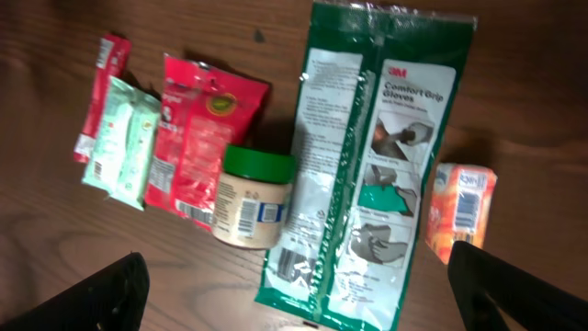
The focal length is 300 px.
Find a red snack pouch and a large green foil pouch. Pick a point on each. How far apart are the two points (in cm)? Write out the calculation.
Red snack pouch: pixel (115, 46), depth ≈ 34.0 cm
Large green foil pouch: pixel (387, 53), depth ≈ 26.4 cm
Offset across the image ≈ 29.0 cm
Depth offset = 34.0 − 26.4 = 7.6 cm
Total distance = √(offset across the image² + depth offset²) = √(29.0² + 7.6²) = 30.0 cm
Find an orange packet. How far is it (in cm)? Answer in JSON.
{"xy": [464, 182], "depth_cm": 21.4}
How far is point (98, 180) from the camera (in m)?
0.340
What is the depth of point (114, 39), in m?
0.341
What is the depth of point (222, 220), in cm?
25.0
